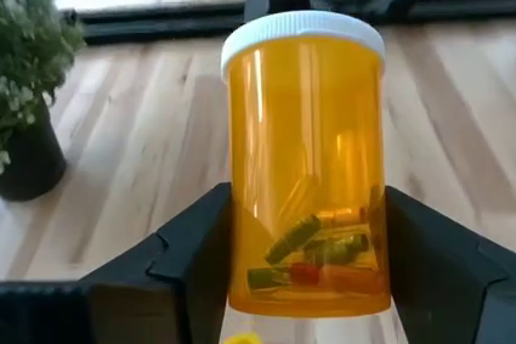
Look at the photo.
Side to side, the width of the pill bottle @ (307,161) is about 37 millimetres.
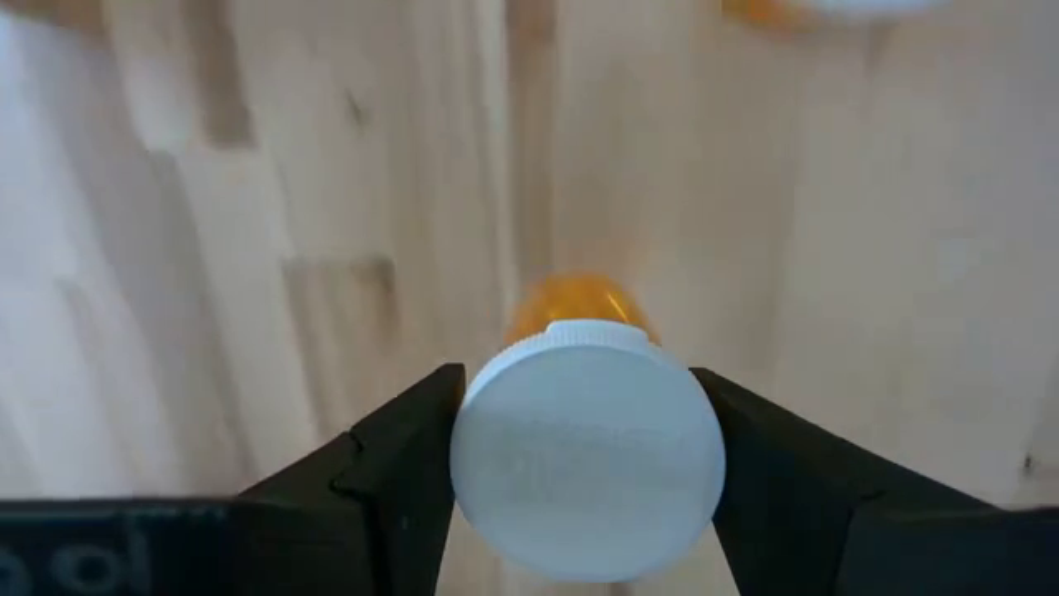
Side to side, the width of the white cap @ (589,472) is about 44 millimetres.
